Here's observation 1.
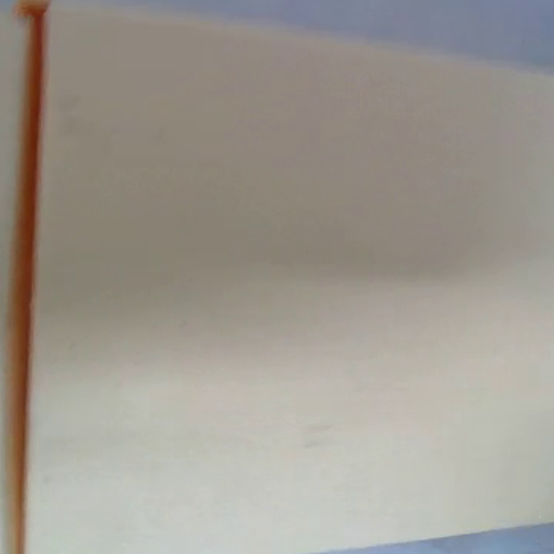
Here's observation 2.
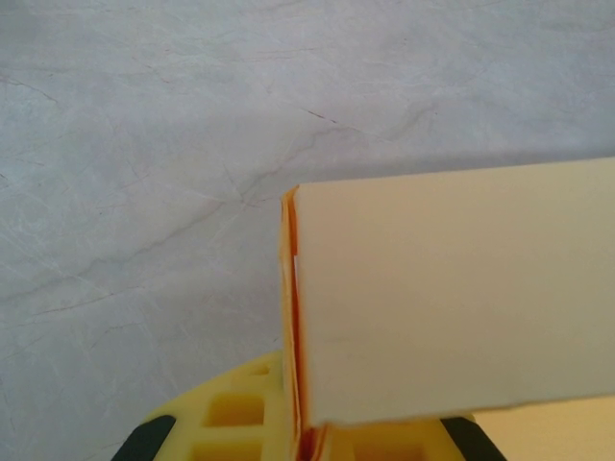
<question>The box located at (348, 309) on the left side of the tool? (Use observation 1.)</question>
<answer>No.</answer>
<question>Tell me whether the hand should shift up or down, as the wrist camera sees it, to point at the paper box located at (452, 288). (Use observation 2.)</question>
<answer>Up.</answer>
